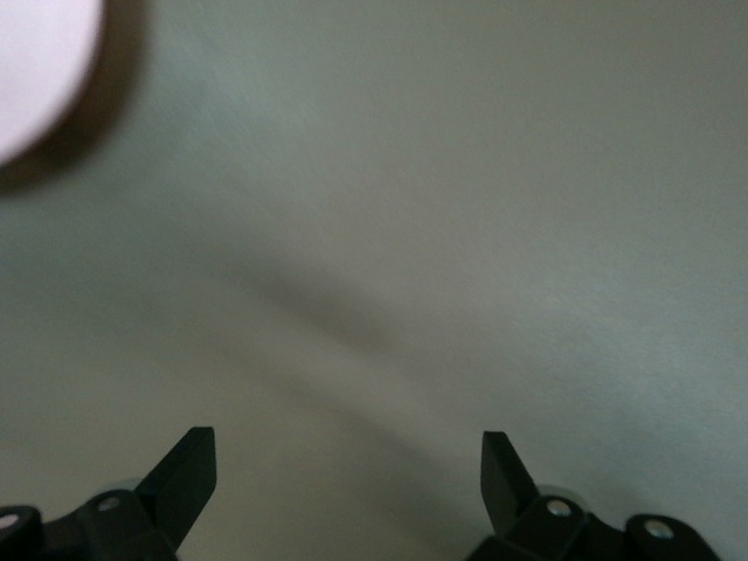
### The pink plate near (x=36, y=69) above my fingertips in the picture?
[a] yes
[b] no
a

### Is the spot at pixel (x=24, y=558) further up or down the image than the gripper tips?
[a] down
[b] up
a

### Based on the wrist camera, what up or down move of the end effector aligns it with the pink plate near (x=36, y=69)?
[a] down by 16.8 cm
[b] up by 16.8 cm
b

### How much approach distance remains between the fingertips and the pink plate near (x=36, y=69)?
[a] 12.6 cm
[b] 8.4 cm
b

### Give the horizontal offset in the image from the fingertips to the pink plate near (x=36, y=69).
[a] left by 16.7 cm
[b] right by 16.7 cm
a

